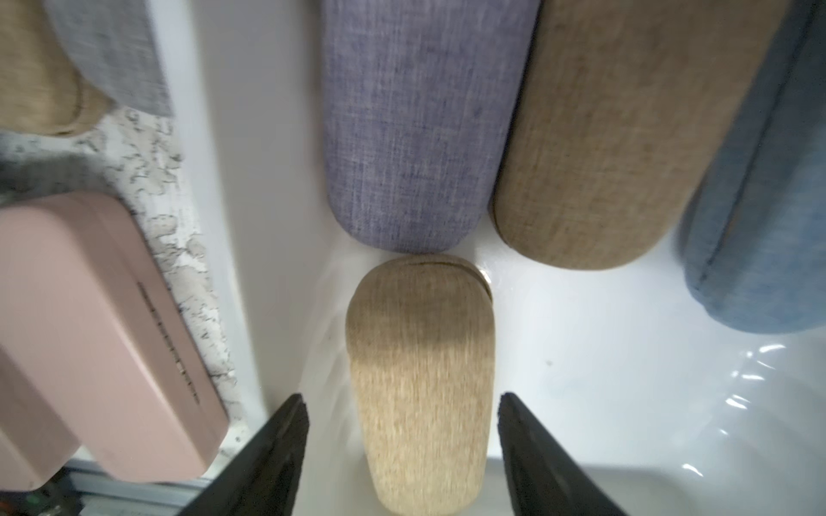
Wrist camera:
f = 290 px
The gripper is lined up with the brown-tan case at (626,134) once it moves 6.4 cm to the right and 7.9 cm up.
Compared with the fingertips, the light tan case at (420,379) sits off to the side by 0.6 cm to the right.
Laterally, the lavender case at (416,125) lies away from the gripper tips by 0.3 cm to the right.
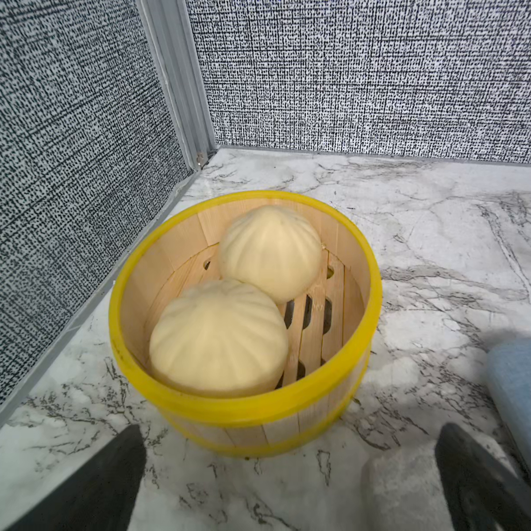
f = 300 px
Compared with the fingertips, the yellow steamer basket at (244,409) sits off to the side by 1.6 cm to the left.
